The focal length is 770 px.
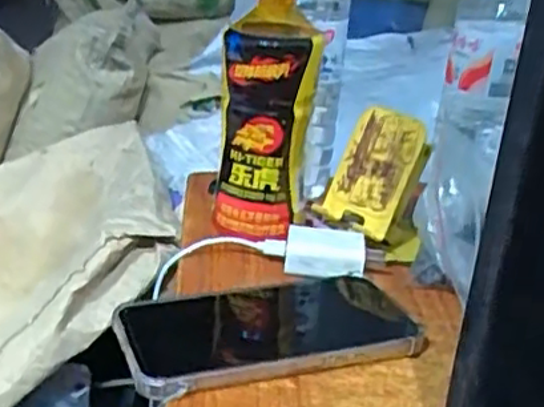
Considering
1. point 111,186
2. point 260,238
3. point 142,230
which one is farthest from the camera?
point 111,186

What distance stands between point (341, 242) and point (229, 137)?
0.108 metres

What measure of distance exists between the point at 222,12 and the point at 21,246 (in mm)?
1147

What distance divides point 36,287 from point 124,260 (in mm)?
120

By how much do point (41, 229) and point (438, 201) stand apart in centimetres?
46.3

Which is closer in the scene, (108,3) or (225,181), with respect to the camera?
(225,181)

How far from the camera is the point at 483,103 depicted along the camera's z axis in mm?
585

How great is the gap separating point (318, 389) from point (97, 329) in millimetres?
328

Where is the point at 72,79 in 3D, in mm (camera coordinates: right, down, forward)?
(-370, -231, 1414)

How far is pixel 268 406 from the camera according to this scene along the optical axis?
1.290ft

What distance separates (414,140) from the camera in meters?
0.536

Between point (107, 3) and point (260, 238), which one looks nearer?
point (260, 238)

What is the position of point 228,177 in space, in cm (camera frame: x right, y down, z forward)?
(-3.2, -1.9, 56.4)

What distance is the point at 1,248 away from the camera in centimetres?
79.8

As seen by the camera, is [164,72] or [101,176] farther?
[164,72]

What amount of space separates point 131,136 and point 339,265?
386 mm

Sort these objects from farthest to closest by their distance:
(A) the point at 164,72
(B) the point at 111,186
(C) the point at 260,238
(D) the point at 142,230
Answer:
(A) the point at 164,72
(B) the point at 111,186
(D) the point at 142,230
(C) the point at 260,238

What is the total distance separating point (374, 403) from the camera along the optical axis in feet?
1.324

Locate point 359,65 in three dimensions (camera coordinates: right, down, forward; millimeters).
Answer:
(129, -203, 1144)

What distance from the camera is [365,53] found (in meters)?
1.137

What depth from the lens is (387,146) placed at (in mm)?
550

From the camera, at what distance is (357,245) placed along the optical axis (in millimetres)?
524

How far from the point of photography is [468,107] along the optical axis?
23.71 inches
